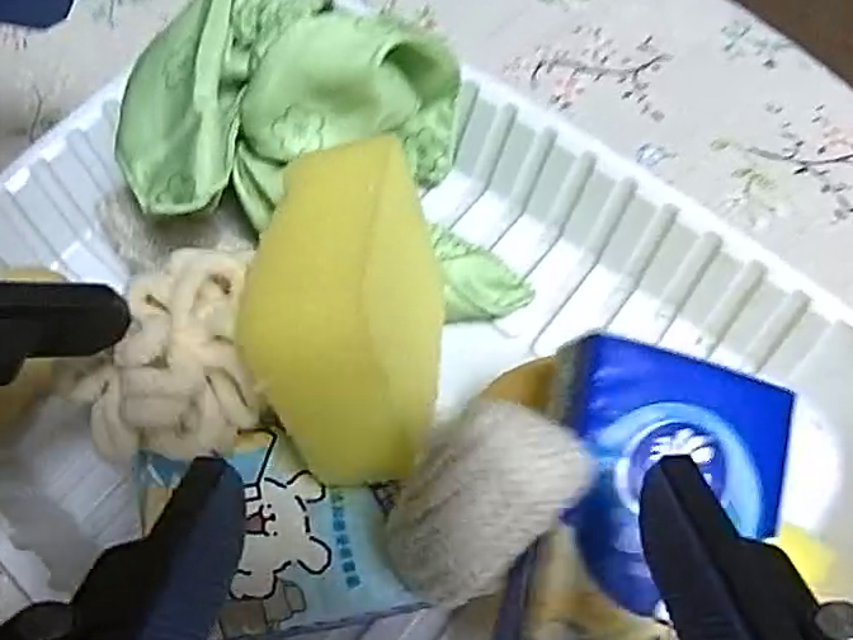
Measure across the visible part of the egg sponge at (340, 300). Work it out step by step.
Actual size ≈ 7.3 cm
Opposite edges: (340, 146), (340, 483)
Size in the image = 483 − 146 = 337 px
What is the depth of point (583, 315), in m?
0.23
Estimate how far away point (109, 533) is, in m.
0.19
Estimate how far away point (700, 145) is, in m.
0.26
